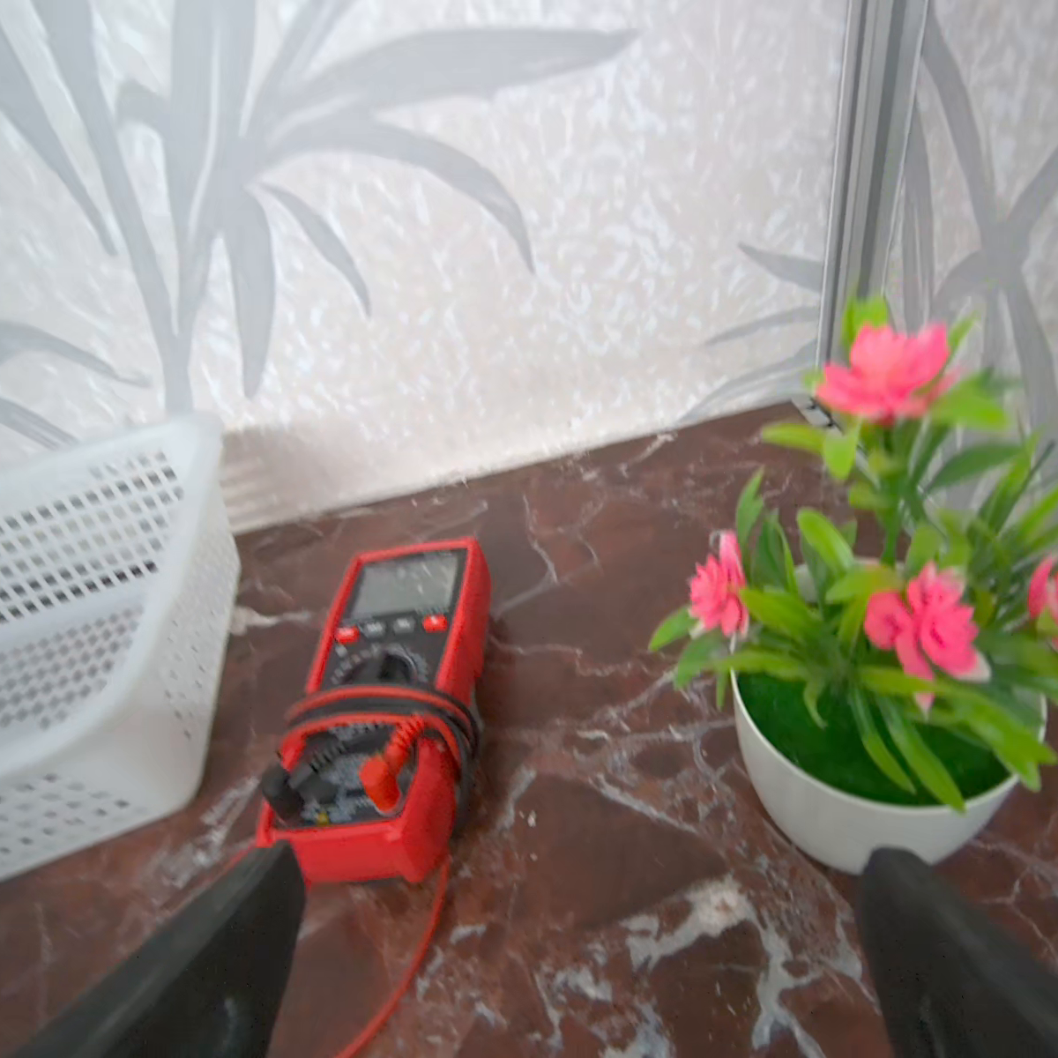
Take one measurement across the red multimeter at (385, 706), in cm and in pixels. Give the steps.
Actual size ≈ 16.9 cm
Edge pixels: (342, 881), (427, 543)
Size in pixels = √((427 - 342)² + (881 - 543)²) = 349 px
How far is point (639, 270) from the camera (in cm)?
46.1
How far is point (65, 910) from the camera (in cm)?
28.3
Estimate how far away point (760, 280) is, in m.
0.480
